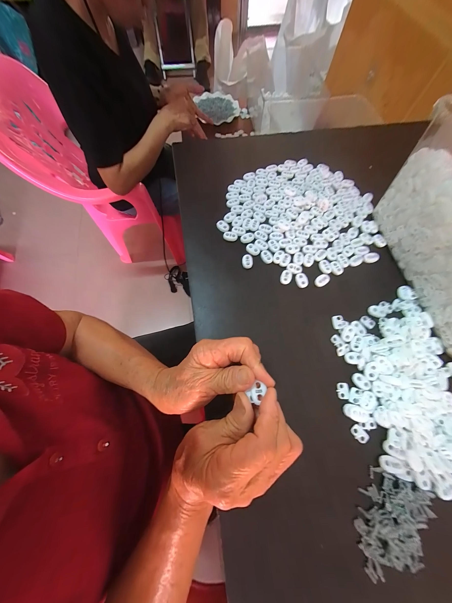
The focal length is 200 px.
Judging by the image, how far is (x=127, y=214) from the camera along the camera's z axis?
888 millimetres

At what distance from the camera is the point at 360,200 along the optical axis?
352mm

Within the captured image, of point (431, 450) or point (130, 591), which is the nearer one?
point (130, 591)

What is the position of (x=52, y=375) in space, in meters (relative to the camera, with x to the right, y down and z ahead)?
(-0.184, 0.079, 0.213)

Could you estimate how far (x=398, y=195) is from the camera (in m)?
0.294

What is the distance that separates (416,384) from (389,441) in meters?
0.072

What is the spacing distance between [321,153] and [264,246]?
0.355 m

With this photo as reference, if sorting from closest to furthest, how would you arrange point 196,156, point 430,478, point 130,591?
point 130,591, point 430,478, point 196,156

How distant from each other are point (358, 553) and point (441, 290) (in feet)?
1.008

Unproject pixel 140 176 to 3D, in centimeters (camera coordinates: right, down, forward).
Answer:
(-26.0, -38.0, 61.1)

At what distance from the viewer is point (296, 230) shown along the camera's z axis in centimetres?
32.8

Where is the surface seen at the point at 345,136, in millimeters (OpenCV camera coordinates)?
(265, -368, 448)

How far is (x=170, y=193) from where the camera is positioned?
2.713ft

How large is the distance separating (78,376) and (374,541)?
35.9 cm

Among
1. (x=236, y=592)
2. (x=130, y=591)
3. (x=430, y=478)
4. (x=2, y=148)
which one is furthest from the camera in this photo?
(x=2, y=148)

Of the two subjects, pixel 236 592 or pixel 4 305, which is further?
pixel 4 305

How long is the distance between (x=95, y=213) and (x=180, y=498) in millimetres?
1047

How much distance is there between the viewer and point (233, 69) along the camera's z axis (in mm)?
964

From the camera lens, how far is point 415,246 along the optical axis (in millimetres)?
280

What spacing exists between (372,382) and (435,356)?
97 mm

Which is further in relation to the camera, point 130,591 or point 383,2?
point 383,2

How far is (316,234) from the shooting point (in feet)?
1.070

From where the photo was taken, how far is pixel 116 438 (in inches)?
9.21
